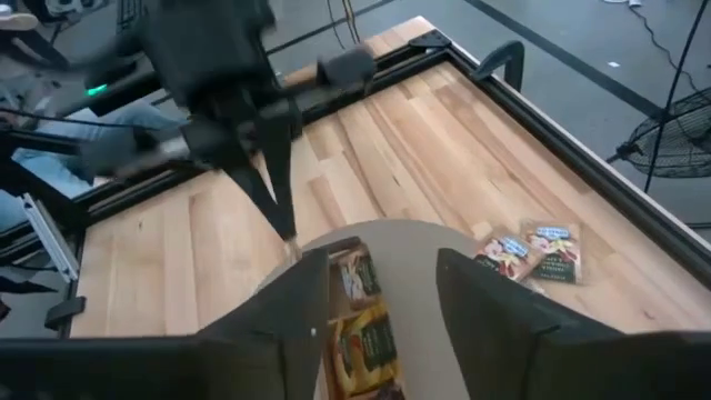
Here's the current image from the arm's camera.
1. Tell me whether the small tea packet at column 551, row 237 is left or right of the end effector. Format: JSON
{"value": "right"}
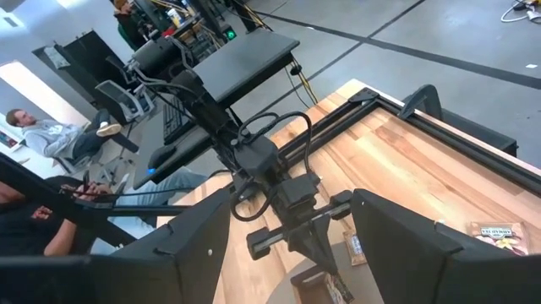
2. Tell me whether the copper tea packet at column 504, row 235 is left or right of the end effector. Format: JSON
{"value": "right"}
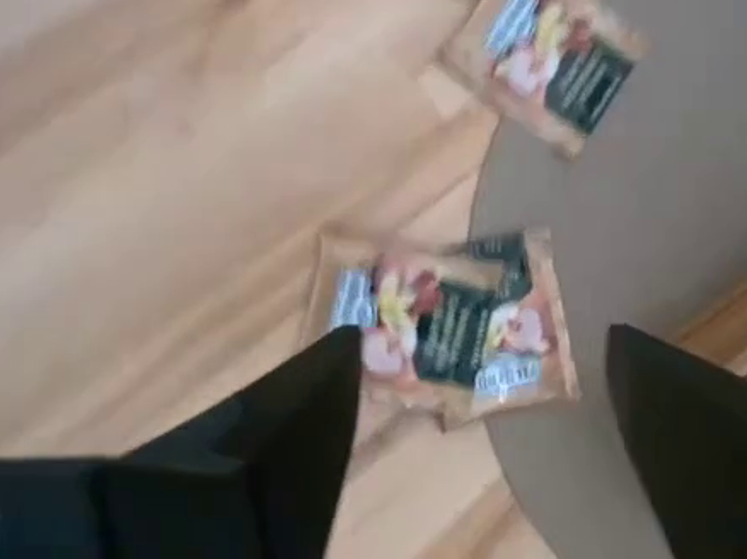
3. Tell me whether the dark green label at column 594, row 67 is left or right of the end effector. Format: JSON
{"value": "right"}
